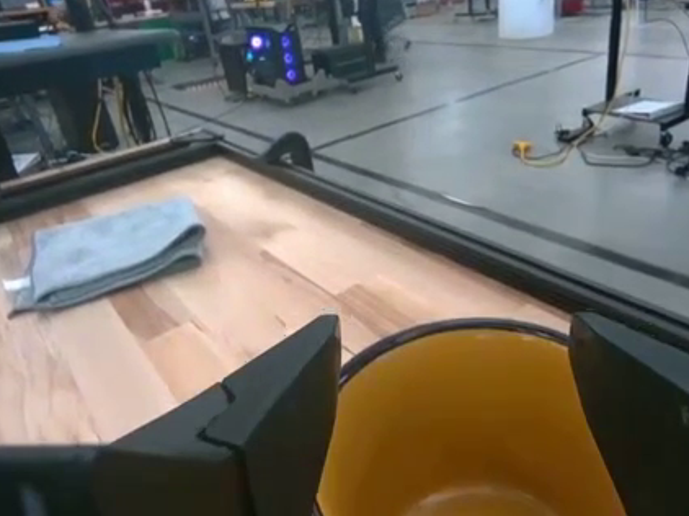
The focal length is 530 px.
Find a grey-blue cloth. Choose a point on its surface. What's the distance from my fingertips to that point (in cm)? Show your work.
Where the fingertips would meet: at (456, 330), depth ~ 10.9 cm
Grey-blue cloth: at (100, 253), depth ~ 48.0 cm
Ahead = object depth - fingertip depth = 48.0 - 10.9 = 37.1 cm
Right of the fingertips ~ -28.8 cm
Down from the fingertips ~ -0.6 cm
Total distance = sqrt(ahead**2 + right**2 + down**2) = sqrt(37.1**2 + (-28.8)**2 + (-0.6)**2) = 47.0 cm
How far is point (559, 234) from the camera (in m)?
2.222
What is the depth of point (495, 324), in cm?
20.7
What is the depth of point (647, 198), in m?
2.422
